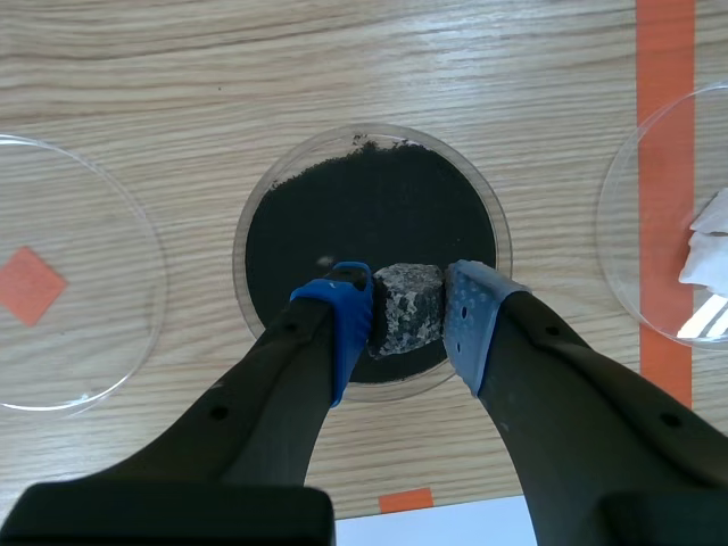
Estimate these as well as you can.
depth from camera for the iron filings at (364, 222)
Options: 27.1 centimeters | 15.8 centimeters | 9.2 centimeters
15.8 centimeters
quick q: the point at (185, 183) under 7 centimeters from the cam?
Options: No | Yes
No
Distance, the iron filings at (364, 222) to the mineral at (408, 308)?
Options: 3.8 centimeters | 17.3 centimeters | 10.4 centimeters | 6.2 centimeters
3.8 centimeters
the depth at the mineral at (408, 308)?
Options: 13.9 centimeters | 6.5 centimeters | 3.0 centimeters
13.9 centimeters
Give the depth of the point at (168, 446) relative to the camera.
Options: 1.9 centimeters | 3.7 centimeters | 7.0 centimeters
7.0 centimeters
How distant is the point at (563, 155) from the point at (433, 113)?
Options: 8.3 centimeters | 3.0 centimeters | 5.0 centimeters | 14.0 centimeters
5.0 centimeters
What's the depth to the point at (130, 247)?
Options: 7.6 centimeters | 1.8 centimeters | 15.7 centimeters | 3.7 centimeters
15.7 centimeters
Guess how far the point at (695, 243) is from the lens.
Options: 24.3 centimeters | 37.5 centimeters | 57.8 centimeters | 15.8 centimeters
15.8 centimeters
